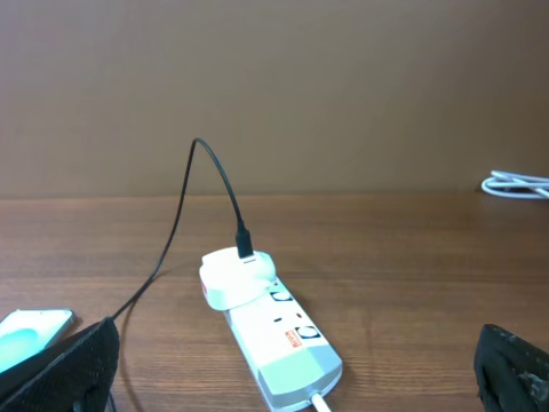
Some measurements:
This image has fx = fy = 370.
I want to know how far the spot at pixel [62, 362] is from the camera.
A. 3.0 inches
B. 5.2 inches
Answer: A.
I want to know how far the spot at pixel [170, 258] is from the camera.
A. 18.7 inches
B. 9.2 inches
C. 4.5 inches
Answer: A.
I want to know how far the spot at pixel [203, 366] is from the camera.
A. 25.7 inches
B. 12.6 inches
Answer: B.
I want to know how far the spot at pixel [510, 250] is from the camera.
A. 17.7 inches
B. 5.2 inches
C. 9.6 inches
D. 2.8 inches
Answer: A.
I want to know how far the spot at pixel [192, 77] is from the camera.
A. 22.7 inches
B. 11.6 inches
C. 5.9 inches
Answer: A.
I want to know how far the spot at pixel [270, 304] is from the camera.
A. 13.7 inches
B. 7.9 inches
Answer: A.
